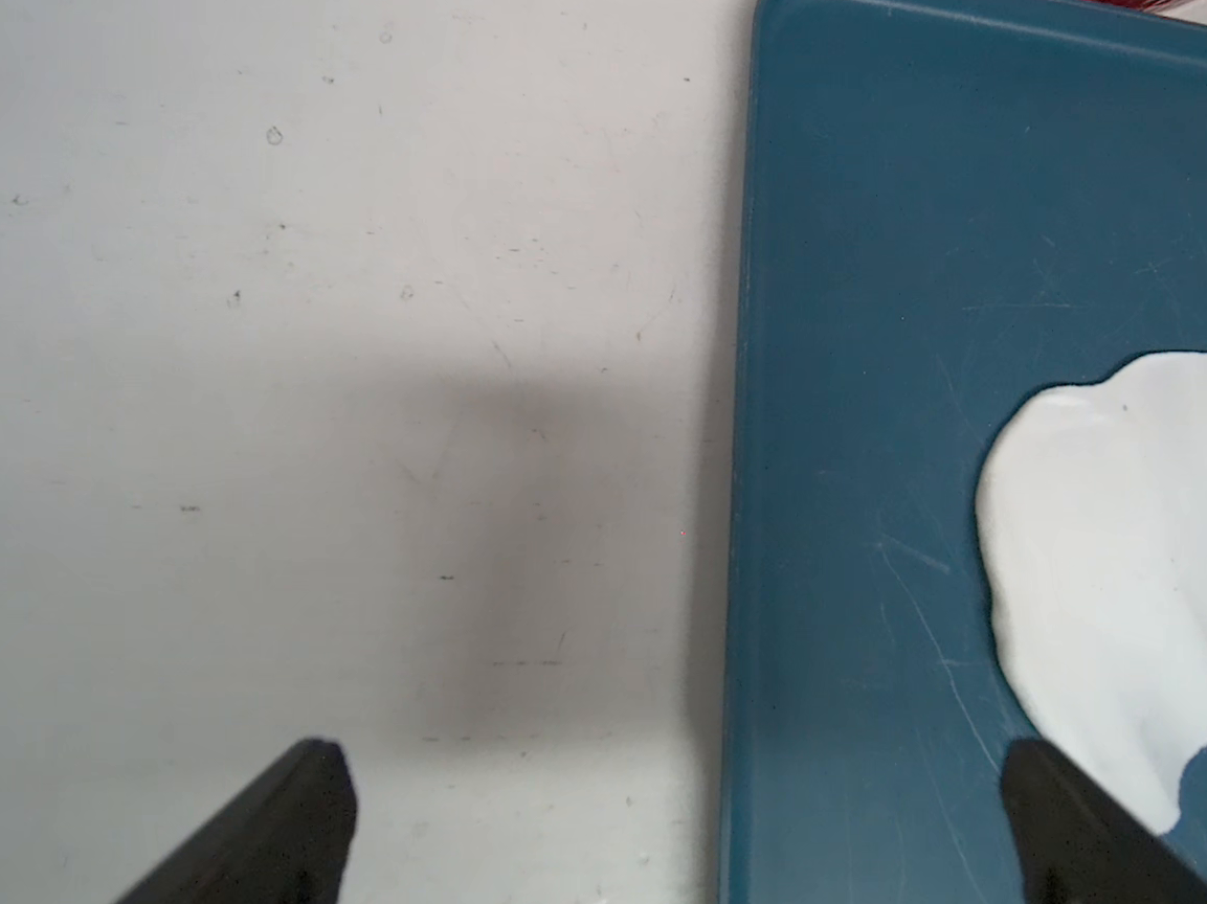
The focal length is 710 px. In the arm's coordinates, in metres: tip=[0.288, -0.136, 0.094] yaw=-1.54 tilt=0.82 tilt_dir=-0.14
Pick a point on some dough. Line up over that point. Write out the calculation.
Dough: pixel (1178, 535)
Going straight down, the gripper lands at: (621, 706)
Gap right in the image ≈ 0.155 m
Gap up in the image ≈ 0.039 m
Image right, in the arm's axes = (cos(yaw), sin(yaw)) = (cos(-1.54), sin(-1.54)) = (0.031, -1.000)
Image up, in the arm's axes = (-sin(yaw), cos(yaw)) = (1.000, 0.031)
Move = gap right × image right + gap up × image up = 0.155 × (0.031, -1.000) + 0.039 × (1.000, 0.031) = (0.044, -0.154) m
Goal = tip + move = (0.288, -0.136) + (0.044, -0.154) = (0.332, -0.290) m
Distance to move = √(0.044² + (-0.154)²) = 0.160 m
Already lined up (within 0.02 m)? 0.160 ≥ 0.02, so no
